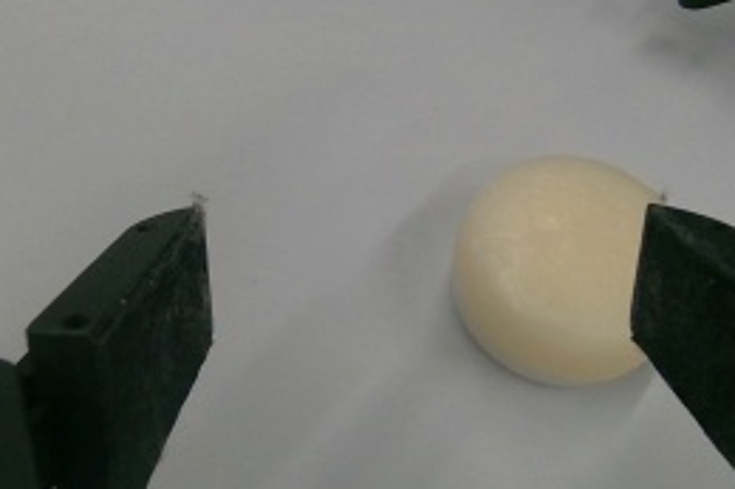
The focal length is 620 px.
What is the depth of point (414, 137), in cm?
23.7
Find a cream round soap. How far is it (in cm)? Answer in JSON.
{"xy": [547, 244], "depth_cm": 16.9}
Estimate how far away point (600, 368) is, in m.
0.16
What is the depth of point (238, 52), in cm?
26.4
